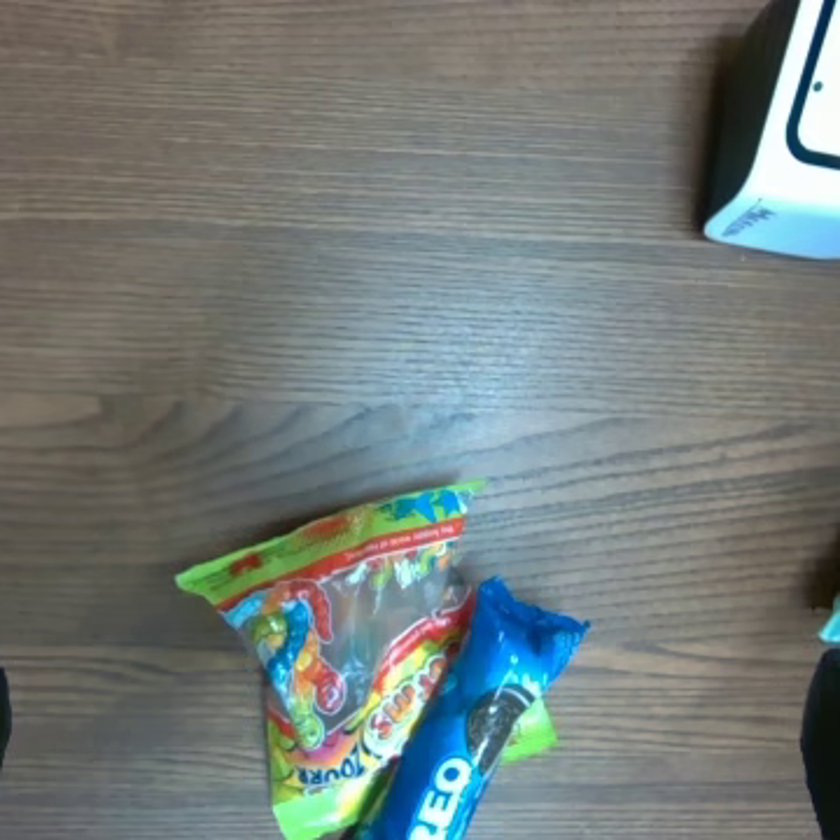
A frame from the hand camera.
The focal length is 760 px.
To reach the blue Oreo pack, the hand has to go right.
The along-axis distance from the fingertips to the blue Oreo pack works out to 7.6 inches.
